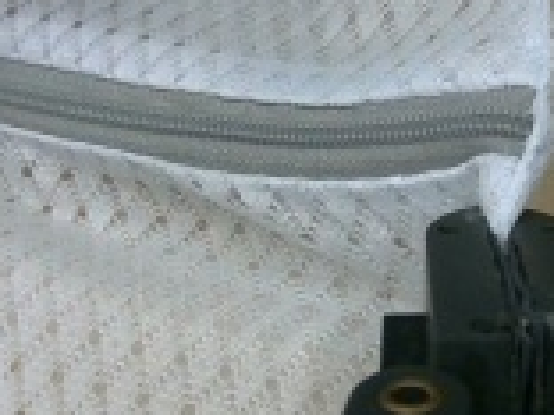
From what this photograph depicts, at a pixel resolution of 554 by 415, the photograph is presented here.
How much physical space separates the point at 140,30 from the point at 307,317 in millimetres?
82

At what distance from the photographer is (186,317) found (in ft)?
0.39

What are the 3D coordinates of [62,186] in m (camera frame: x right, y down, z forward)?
(-0.036, -0.004, 0.142)

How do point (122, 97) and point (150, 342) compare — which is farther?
point (122, 97)

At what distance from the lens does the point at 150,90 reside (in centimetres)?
15.4

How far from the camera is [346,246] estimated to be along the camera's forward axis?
0.404 feet

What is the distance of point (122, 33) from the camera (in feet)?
0.55

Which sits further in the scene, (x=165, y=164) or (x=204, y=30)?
(x=204, y=30)

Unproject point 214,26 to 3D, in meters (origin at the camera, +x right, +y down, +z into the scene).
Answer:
(-0.012, -0.038, 0.166)

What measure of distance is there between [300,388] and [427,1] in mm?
91

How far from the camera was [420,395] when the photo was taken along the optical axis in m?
0.07

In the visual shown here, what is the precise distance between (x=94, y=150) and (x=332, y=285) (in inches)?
1.99

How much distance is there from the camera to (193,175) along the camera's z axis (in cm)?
13.4

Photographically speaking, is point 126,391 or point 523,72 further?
point 523,72

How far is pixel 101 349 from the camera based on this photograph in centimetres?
11.5

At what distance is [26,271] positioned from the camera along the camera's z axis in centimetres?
12.8

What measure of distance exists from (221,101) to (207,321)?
48 millimetres

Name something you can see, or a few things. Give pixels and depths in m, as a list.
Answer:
- grey zipper (122, 111): 0.151 m
